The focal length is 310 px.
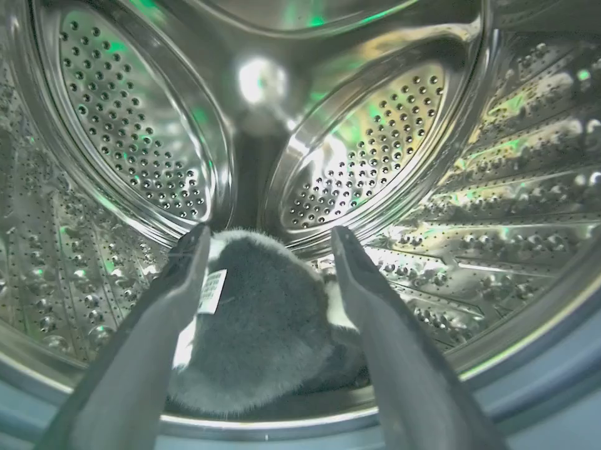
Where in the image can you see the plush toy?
(261, 319)

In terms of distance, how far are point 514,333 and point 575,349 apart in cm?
2.7

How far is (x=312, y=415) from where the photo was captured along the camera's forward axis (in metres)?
0.188

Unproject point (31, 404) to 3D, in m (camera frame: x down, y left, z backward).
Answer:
(0.087, 0.129, -0.134)

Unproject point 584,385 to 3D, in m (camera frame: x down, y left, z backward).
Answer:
(0.071, -0.126, -0.140)

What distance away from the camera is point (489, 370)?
0.560ft

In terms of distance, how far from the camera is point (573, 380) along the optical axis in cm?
14.4

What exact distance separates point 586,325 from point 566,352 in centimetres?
1.6

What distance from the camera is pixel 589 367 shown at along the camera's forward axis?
0.142 metres

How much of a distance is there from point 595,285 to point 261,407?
0.615 ft

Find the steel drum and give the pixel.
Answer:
[129,125]

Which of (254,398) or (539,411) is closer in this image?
(539,411)

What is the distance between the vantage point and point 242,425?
0.181 m

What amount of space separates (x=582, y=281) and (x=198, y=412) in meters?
0.217

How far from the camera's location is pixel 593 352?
0.467 feet

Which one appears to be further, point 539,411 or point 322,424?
point 322,424

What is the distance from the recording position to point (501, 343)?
174mm

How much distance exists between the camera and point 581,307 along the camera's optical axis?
15.3 centimetres
